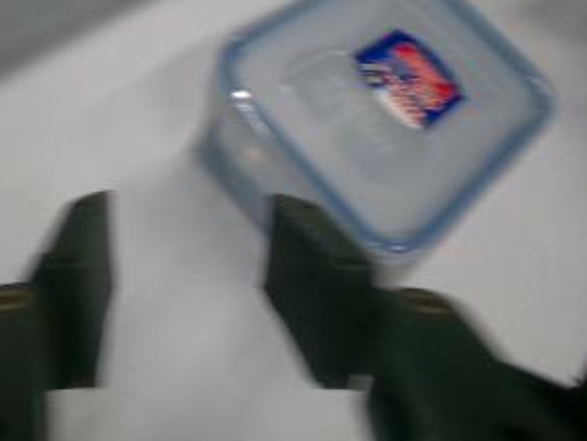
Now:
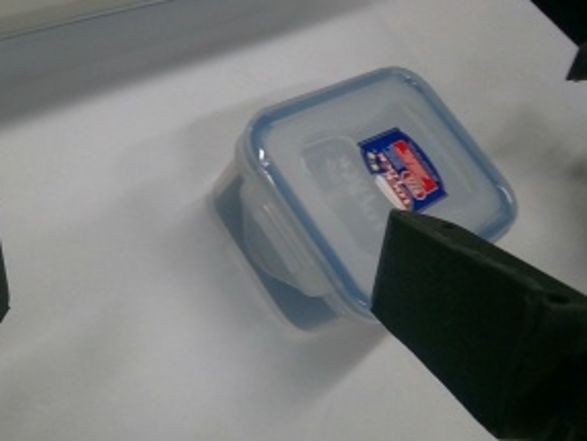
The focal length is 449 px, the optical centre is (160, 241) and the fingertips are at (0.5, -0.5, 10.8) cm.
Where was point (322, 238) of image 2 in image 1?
[322, 175]
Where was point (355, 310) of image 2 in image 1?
[369, 253]
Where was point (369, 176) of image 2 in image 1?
[368, 92]
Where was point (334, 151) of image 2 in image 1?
[325, 69]
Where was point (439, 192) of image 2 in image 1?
[458, 97]
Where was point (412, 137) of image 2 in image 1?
[418, 36]
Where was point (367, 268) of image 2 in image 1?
[379, 202]
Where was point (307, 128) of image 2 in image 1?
[289, 47]
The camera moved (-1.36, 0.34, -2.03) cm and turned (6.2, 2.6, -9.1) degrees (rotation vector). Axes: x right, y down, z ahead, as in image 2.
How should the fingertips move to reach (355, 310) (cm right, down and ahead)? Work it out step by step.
Same point in image 1: (369, 253)
Lens distortion: small
Without the rotation = (369, 253) rotated by (-6.2, -2.6, 9.1) degrees = (339, 332)
Parallax in y = 332 − 310 = 22 px
Pixels from centre = 332 − 241 = 91 px
Depth = (focal length × move down − pixels from centre × move ahead) / parallax = (449 × 0.34 − 91 × (-2.03)) / 22 = (152.66 − (-184.73)) / 22 = 337.39 / 22 = 15.3 cm
Right of the camera = (x − centre x) × depth / focal length = (355 − 160) × 15.3 / 449 = 6.6 cm
Down from the camera = (y − centre y) × depth / focal length = (310 − 241) × 15.3 / 449 = 2.4 cm
Offset = (right, down, depth) − fingertips = (6.6, 2.4, 15.3) − (0.5, -0.5, 10.8) = (6.1, 2.9, 4.5) cm
Between the fingers? no
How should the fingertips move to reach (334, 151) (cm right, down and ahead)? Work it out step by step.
Same point in image 1: (325, 69)
Lens distortion: small
Without the rotation = (325, 69) rotated by (-6.2, -2.6, 9.1) degrees = (318, 150)
Parallax in x = 318 − 334 = -16 px
Pixels from centre = 318 − 160 = 158 px
Depth = (focal length × move right − pixels from centre × move ahead) / parallax = (449 × (-1.36) − 158 × (-2.03)) / (-16) = (-610.64 − (-320.74)) / (-16) = -289.9 / (-16) = 18.1 cm
Right of the camera = (x − centre x) × depth / focal length = (334 − 160) × 18.1 / 449 = 7.0 cm
Down from the camera = (y − centre y) × depth / focal length = (151 − 241) × 18.1 / 449 = -3.6 cm
Offset = (right, down, depth) − fingertips = (7.0, -3.6, 18.1) − (0.5, -0.5, 10.8) = (6.5, -3.1, 7.3) cm
Between the fingers? no
